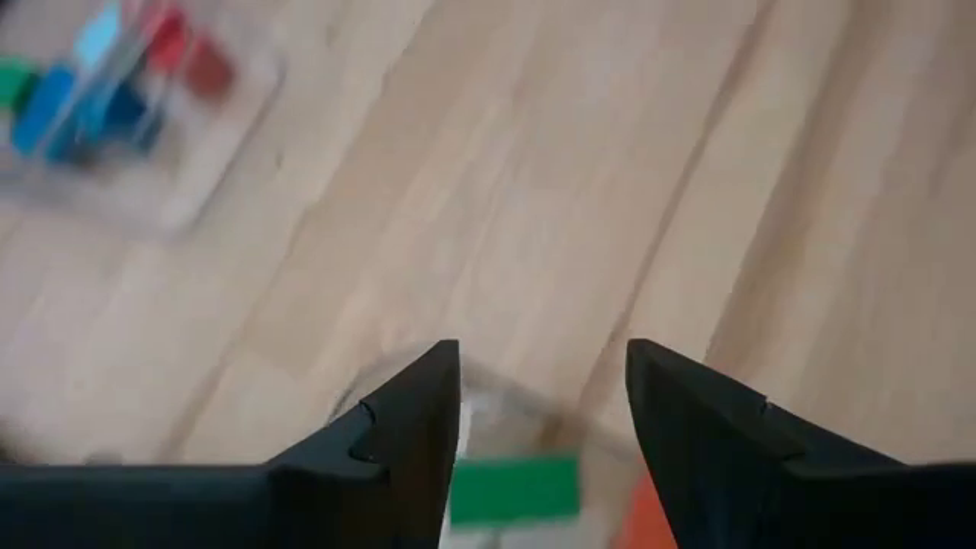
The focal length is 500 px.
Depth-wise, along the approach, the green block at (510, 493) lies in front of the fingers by 9 centimetres.
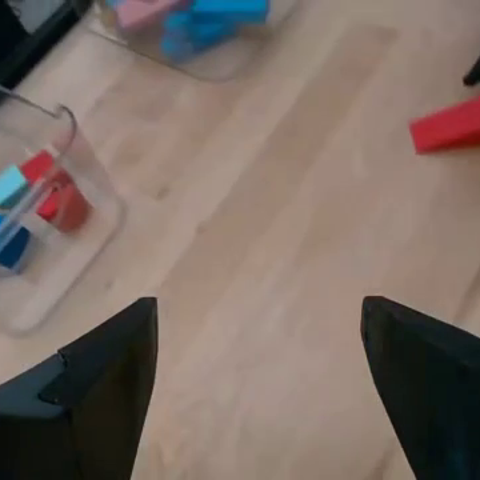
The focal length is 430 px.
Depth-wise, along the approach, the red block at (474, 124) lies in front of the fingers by 24 centimetres.
